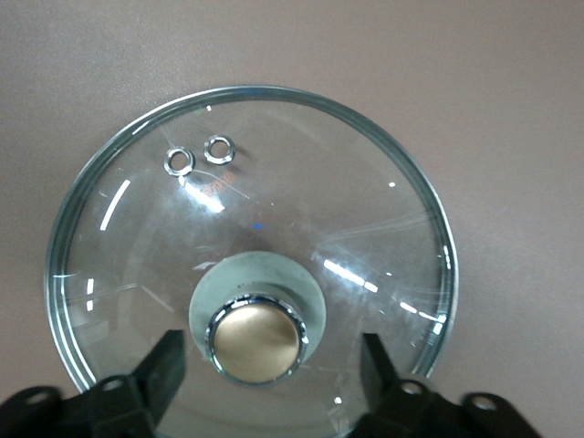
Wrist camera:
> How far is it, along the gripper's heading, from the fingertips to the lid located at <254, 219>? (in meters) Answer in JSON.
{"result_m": 0.050}
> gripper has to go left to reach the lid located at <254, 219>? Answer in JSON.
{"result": true}
